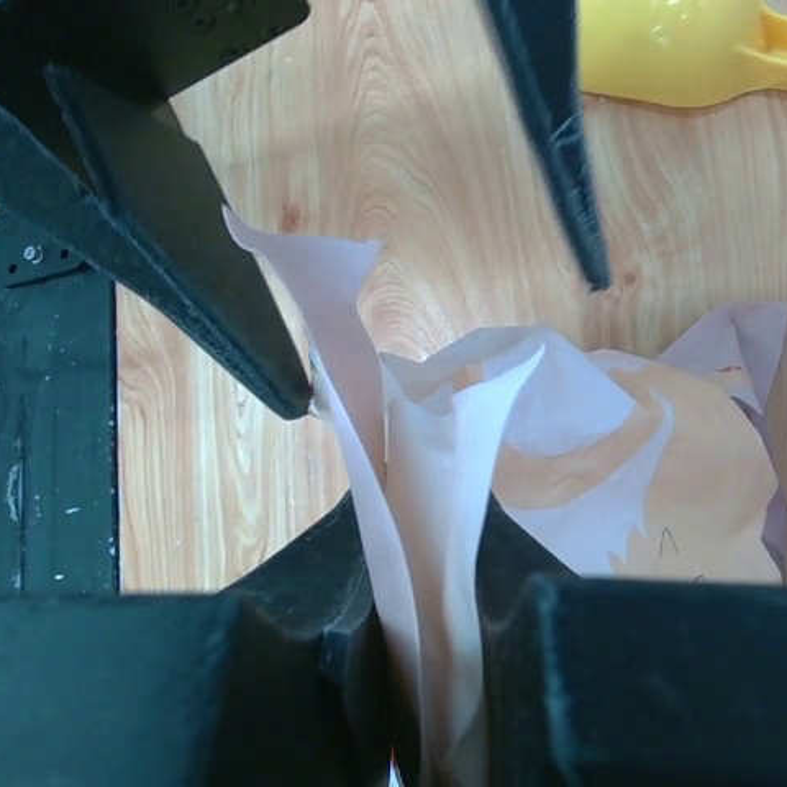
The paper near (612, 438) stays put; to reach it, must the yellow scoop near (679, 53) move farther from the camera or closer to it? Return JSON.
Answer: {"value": "closer"}
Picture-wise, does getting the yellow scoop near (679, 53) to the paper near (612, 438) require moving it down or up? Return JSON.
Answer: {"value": "down"}
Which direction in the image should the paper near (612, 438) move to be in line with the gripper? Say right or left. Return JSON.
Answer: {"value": "left"}
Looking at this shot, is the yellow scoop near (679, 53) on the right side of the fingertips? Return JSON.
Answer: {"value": true}
